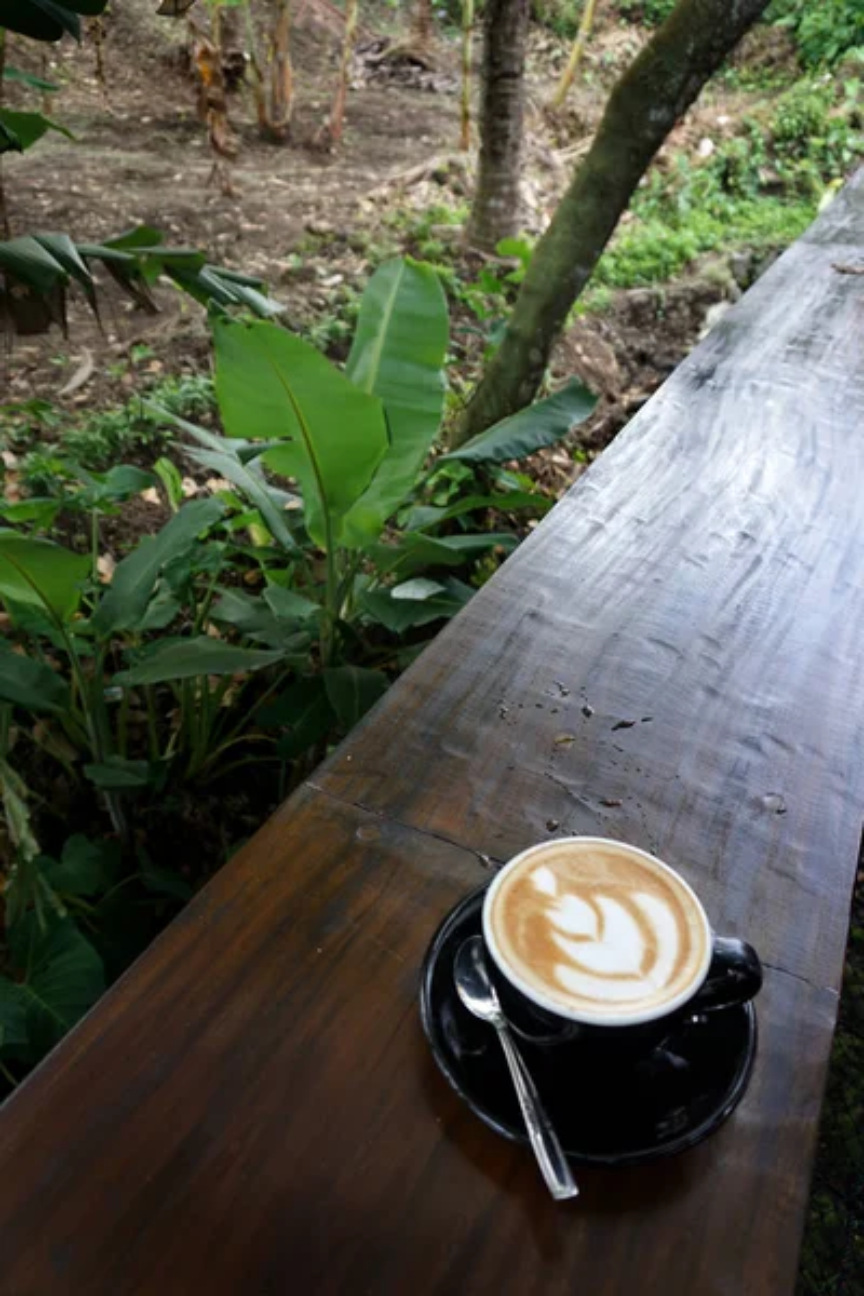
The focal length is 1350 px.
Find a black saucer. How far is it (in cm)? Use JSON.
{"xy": [588, 1078], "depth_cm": 57.7}
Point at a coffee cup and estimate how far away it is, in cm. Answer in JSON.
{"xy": [608, 947], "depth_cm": 57.3}
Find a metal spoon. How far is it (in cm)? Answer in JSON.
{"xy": [521, 1076], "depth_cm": 57.4}
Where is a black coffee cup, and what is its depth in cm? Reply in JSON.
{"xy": [621, 1027], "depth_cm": 54.3}
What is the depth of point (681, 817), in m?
0.737
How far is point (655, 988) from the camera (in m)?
0.556
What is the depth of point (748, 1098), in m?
0.598
